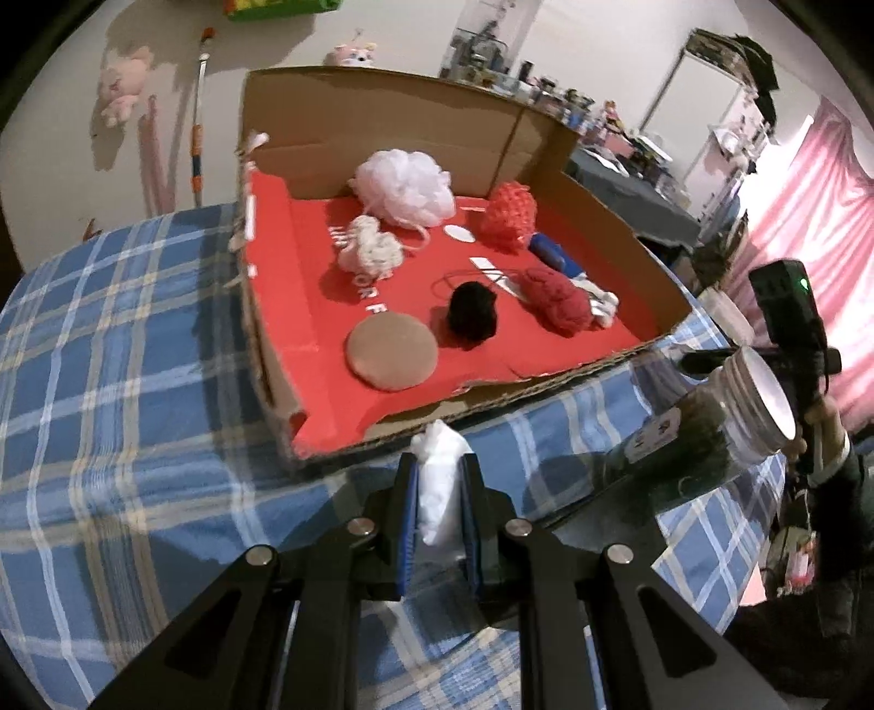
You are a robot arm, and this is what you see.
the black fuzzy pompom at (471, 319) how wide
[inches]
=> About 1.2 inches.
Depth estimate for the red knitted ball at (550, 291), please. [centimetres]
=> About 25.0 centimetres.
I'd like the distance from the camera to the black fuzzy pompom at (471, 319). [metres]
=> About 0.200 metres.
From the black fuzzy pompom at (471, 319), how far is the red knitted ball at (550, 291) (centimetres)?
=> About 9.2 centimetres.
